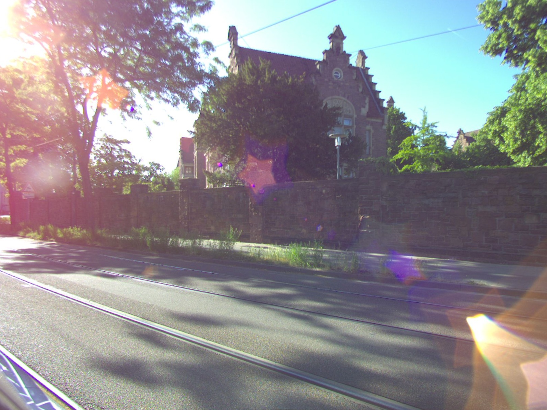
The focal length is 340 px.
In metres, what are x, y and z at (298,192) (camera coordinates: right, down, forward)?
(0.90, -0.45, 12.18)

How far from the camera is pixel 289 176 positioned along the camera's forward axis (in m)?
19.9

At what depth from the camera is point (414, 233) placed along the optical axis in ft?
31.3

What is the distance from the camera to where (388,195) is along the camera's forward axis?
32.9 ft

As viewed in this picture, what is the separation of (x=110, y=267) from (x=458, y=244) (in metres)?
9.49

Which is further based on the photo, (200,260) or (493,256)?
(200,260)

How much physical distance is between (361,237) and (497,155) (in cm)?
6752

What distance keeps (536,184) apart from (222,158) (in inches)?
613

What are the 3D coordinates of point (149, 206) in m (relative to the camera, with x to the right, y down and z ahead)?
(-6.69, 0.06, 18.70)

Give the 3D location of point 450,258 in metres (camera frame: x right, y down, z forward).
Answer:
(4.67, 1.37, 8.82)

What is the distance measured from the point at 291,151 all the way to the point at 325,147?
268cm

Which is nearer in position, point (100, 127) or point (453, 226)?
point (453, 226)

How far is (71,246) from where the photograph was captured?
15781 mm

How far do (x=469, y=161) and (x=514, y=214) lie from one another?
69.9m

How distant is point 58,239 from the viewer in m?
17.7

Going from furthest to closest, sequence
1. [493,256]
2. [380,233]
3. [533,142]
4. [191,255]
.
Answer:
[533,142]
[191,255]
[380,233]
[493,256]

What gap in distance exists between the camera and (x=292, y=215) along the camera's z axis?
40.6 ft

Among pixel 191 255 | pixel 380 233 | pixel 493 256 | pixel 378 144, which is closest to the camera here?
pixel 493 256

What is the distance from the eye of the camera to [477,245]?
8.46 meters

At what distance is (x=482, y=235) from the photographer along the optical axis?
8.43m

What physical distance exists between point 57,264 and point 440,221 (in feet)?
35.9

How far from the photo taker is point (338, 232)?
1110 cm

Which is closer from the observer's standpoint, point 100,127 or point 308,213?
point 308,213
